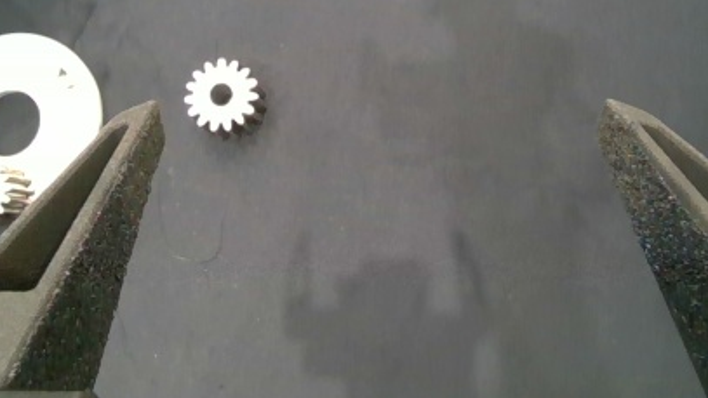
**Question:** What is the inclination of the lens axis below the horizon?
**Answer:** Around 85 deg.

